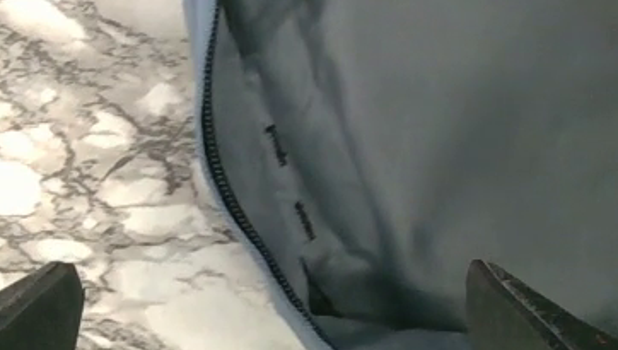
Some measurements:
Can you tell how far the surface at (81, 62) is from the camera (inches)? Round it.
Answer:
Around 12 in.
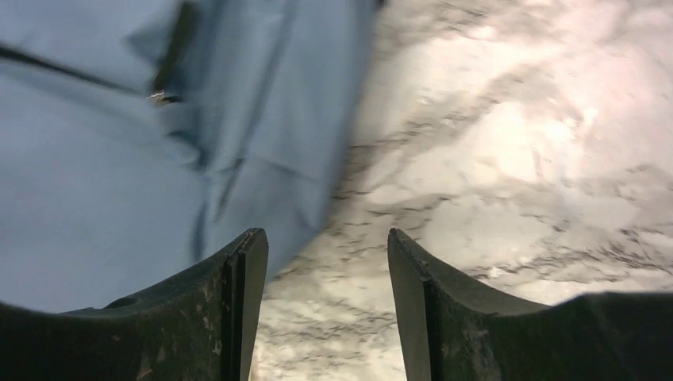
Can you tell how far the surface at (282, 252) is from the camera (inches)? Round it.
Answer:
Around 8 in.
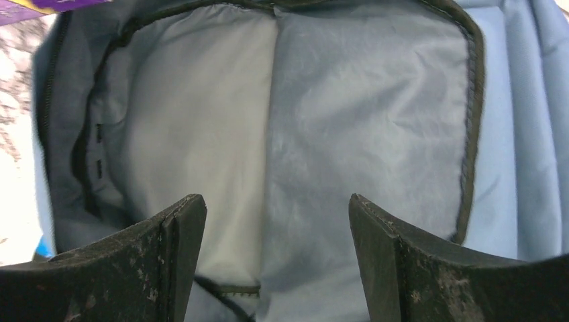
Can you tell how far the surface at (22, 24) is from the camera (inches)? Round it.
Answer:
Around 11 in.
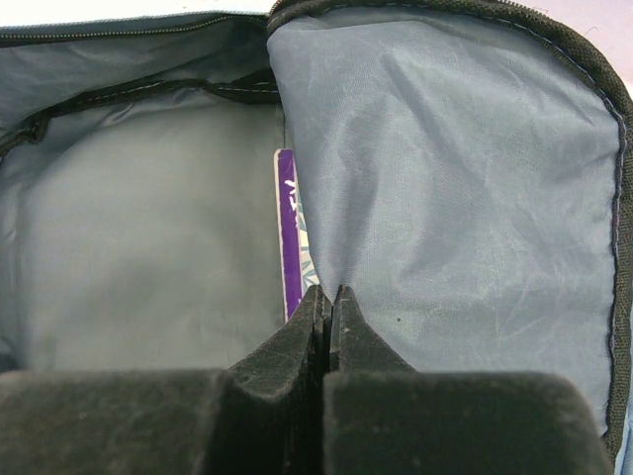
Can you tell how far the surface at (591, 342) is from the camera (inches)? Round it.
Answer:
Around 8 in.
